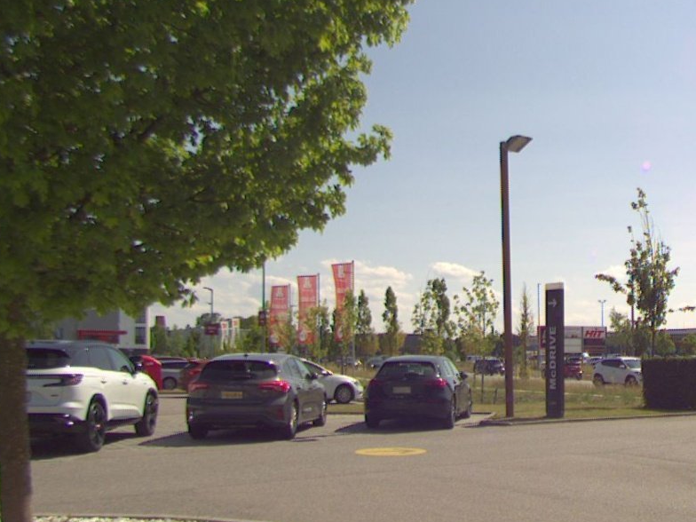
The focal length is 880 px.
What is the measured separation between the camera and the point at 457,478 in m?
10.0

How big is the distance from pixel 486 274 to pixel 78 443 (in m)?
20.5

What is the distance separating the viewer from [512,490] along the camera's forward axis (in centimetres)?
887

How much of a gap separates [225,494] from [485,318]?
24.0 m

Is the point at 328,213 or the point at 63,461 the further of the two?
the point at 63,461

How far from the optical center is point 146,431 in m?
16.5

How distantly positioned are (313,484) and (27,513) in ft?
9.47

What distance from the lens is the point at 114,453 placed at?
43.8ft

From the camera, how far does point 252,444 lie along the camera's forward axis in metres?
14.5

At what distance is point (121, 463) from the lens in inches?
477

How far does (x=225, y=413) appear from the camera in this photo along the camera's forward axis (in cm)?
1515

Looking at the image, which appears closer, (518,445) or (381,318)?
(518,445)

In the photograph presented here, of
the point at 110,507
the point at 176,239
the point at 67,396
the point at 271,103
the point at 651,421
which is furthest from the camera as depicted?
the point at 651,421

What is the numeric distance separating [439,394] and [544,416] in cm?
361

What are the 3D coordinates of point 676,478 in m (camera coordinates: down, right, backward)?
(2.36, 3.68, -9.33)

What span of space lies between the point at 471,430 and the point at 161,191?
13.5 metres

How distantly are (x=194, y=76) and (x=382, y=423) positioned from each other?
624 inches

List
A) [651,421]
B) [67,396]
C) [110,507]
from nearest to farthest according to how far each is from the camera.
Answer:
[110,507]
[67,396]
[651,421]

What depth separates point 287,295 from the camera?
2420 inches

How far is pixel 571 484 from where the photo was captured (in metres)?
9.19

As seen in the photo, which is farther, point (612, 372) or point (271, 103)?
point (612, 372)

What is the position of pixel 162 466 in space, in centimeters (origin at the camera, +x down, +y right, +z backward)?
(252, -228, -1165)

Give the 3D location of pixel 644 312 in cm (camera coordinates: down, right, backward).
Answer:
(142, 867, -2485)
